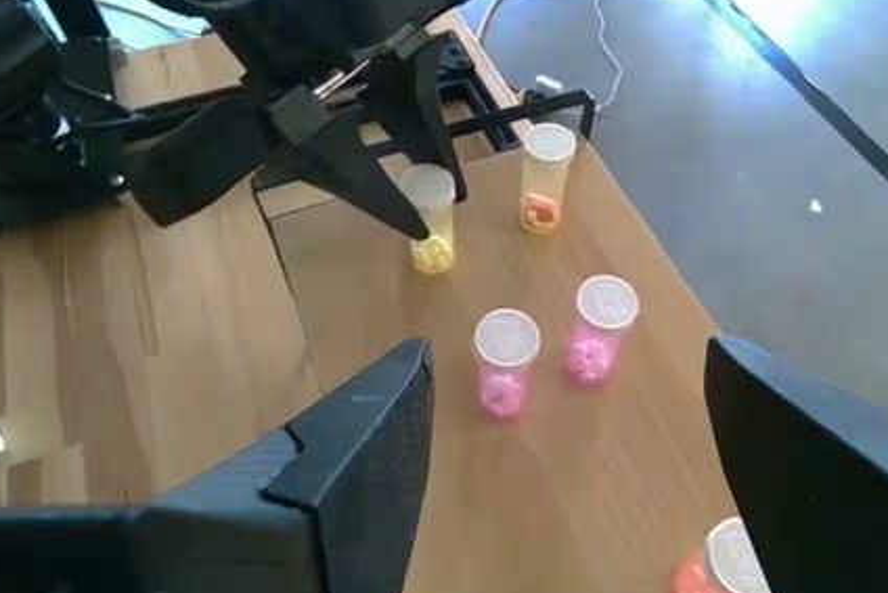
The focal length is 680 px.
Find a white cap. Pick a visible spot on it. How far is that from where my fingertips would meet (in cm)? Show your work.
Where the fingertips would meet: pixel (582, 363), depth ≈ 10.9 cm
White cap: pixel (505, 332), depth ≈ 27.4 cm
Ahead = object depth - fingertip depth = 27.4 - 10.9 = 16.5 cm
Right of the fingertips ≈ -1.5 cm
Down from the fingertips ≈ 1.6 cm
Total distance = √(ahead² + right² + down²) = √(16.5² + (-1.5)² + 1.6²) = 16.6 cm
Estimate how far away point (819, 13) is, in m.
2.194
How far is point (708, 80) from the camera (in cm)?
195.9
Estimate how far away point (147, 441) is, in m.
0.447
